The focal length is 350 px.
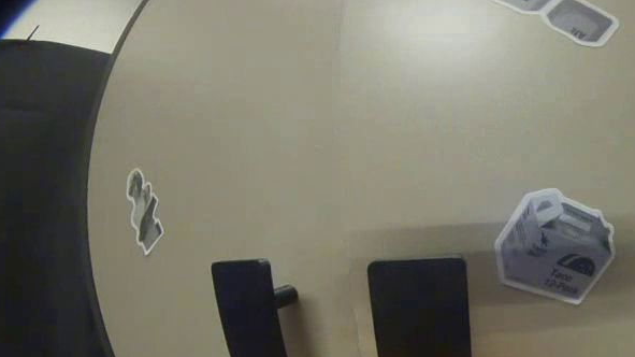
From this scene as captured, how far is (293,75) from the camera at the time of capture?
172mm

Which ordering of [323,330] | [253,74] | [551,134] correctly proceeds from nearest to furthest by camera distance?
[551,134] → [323,330] → [253,74]

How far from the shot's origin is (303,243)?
153 millimetres

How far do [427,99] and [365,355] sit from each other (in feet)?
0.42

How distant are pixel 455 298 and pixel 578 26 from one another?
147 millimetres

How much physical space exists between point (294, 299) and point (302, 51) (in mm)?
139

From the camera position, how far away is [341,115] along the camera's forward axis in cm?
15.4

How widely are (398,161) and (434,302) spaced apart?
2.76 inches

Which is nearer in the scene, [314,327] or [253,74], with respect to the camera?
[314,327]

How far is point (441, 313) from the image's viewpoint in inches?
3.34

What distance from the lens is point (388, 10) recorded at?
156 millimetres

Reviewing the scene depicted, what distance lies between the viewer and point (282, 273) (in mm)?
157

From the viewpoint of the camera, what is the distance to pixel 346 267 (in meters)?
0.14

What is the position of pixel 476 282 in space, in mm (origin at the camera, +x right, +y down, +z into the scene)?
(59, 44, 114)

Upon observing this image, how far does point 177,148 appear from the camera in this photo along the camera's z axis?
0.21 metres

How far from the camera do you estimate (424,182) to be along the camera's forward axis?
5.16 inches

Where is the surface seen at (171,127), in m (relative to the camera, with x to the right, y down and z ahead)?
(-0.099, -0.042, 0.214)

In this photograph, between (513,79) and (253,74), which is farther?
(253,74)

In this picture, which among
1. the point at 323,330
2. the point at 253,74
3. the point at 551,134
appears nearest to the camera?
the point at 551,134

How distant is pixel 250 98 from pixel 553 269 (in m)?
0.17

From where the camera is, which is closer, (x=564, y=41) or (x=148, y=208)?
(x=564, y=41)

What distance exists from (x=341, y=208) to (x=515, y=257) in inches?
2.95

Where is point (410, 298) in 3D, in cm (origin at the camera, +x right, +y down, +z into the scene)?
(2.5, 3.8, 8.9)
